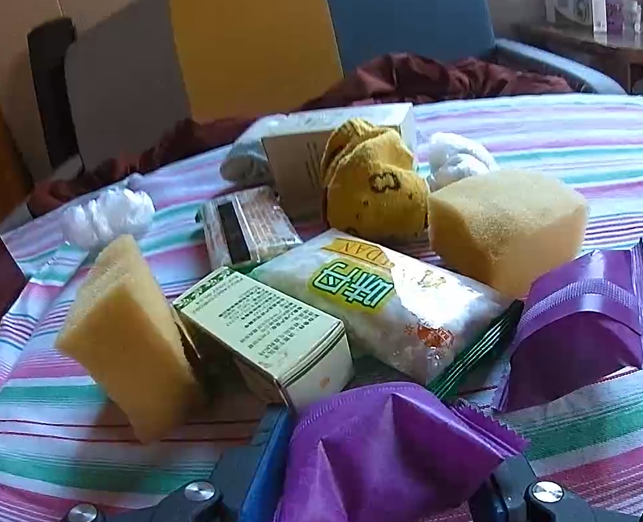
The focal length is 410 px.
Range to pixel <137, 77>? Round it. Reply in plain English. Approximately 90 centimeters.
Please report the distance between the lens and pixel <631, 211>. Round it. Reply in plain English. Roughly 19 centimeters.
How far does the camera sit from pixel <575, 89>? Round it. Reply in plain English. 52 centimeters from the camera.
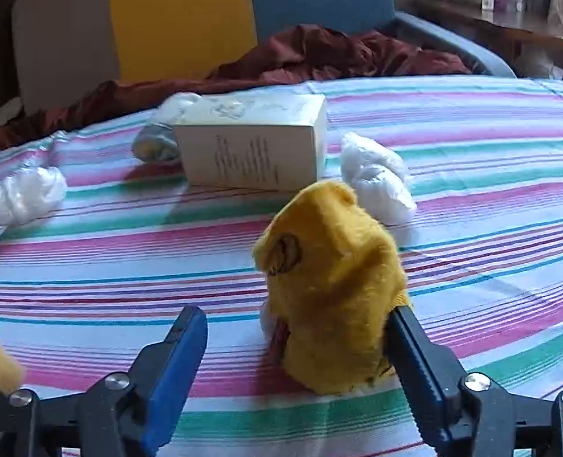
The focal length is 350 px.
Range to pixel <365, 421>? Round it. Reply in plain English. Approximately 11 centimeters.
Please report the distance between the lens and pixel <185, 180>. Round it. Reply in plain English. Roughly 25 centimeters.
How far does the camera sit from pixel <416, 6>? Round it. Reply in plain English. 96 centimeters from the camera.
